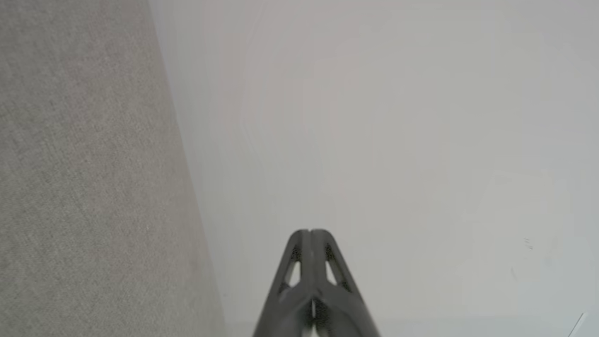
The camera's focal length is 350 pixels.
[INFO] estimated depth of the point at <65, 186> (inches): 8
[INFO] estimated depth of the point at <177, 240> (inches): 15
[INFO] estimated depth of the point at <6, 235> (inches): 7
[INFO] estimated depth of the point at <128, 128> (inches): 11
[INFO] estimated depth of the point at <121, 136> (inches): 11
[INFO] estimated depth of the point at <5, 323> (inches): 7
